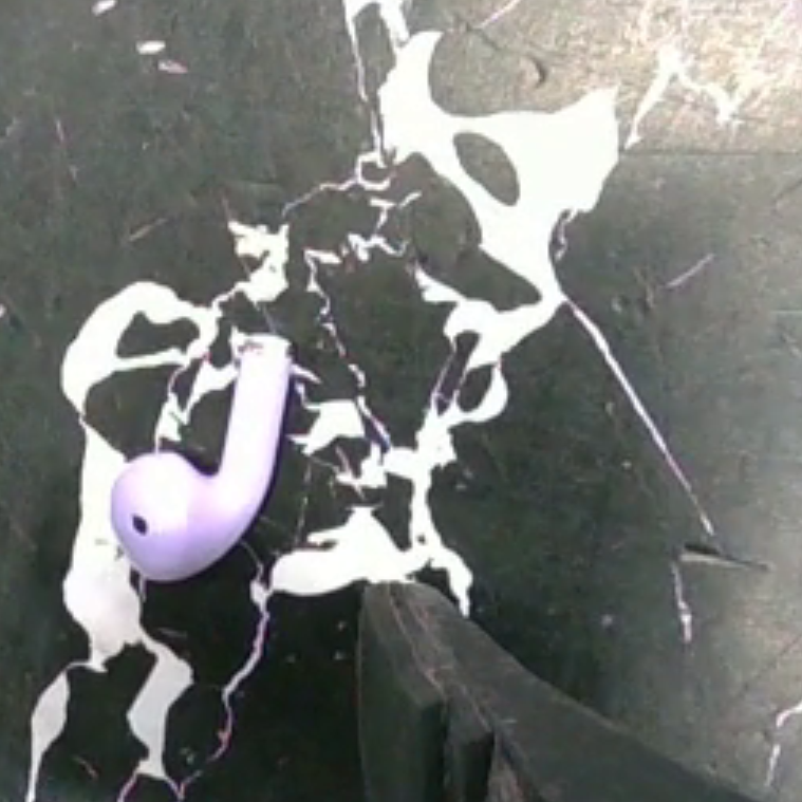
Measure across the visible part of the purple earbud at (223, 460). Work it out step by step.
Actual size: about 2.9 cm
Edges: (130, 557), (287, 396)
Apparent size = sqrt((287 - 130)^2 + (557 - 396)^2) = 225 px
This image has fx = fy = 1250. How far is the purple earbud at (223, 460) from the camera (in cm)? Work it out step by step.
Depth = focal length * actual size / apparent size = 1250 * 2.9 / 225 = 16.1 cm
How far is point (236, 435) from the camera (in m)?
0.155
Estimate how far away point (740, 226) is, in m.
0.136
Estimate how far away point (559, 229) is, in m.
0.142
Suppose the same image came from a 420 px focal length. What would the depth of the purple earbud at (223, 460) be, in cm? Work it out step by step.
Depth = focal length * actual size / apparent size = 420 * 2.9 / 225 = 5.4 cm
